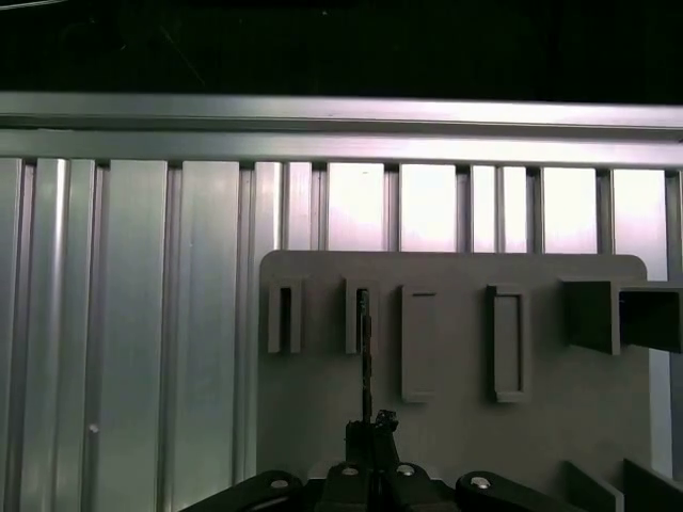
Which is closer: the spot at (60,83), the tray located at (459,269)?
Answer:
The tray located at (459,269)
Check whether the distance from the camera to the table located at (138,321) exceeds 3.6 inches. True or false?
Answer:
True
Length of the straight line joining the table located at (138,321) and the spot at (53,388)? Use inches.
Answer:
2 inches
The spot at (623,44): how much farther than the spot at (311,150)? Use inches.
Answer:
31 inches
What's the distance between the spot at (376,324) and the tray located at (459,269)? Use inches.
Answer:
2 inches
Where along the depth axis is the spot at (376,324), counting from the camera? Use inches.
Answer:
8 inches
